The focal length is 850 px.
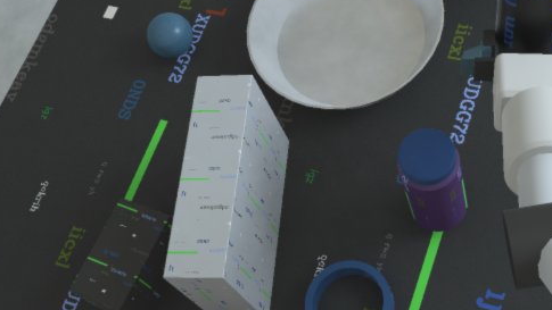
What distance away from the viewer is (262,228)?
0.91 metres

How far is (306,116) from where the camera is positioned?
3.370 feet

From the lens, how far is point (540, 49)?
72.3 centimetres

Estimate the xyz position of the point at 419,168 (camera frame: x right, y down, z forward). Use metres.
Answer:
(0.137, 0.013, 0.807)

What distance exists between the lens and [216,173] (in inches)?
33.26

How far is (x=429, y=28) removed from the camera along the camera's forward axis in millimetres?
1017

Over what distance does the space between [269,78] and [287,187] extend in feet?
0.43

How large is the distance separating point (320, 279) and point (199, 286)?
143 mm

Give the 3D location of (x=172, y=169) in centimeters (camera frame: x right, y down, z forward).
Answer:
(-12.3, 1.8, 104.3)

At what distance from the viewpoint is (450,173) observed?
80.7 cm

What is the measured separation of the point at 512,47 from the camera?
732 millimetres

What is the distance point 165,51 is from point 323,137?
0.23 metres

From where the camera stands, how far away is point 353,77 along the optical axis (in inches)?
40.52

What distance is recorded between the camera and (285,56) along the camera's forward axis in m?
1.07

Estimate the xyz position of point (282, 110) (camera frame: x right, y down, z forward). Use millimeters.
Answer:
(9, -54, 1040)
